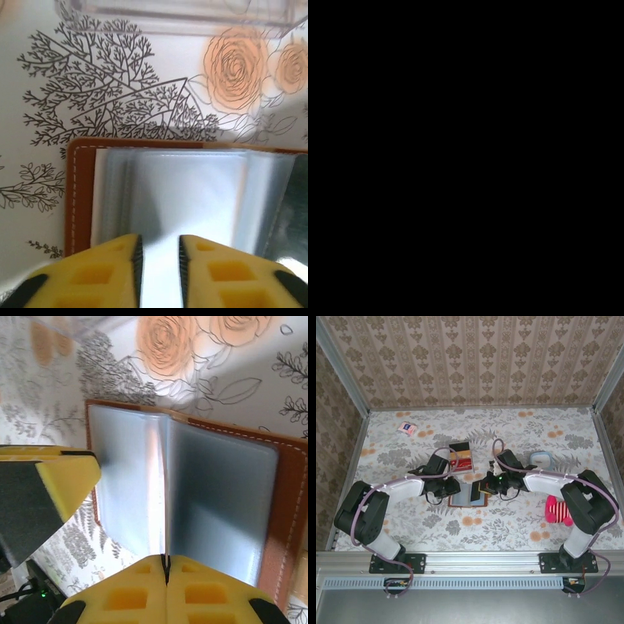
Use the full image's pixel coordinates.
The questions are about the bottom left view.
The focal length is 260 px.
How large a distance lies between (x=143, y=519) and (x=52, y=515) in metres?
0.05

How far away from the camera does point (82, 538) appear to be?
0.900 ft

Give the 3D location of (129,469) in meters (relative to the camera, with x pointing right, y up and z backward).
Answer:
(-0.015, 0.000, -0.165)

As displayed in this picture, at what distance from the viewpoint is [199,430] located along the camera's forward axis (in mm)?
118

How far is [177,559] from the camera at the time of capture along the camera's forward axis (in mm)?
86

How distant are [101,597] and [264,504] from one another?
0.227 feet

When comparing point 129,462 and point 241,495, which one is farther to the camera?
point 129,462

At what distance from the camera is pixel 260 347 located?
0.318 feet

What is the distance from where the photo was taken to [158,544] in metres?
0.16

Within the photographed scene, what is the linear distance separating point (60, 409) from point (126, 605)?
199mm

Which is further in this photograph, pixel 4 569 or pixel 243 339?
pixel 4 569

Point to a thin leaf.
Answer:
[166,489]

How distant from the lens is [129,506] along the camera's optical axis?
17.4 centimetres

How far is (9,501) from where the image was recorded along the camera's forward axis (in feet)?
0.43

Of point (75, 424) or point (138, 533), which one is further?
point (75, 424)

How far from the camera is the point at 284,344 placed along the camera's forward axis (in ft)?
0.30

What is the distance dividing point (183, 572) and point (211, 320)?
0.324 ft

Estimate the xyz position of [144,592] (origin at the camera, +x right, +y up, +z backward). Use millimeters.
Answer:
(-3, -32, -69)
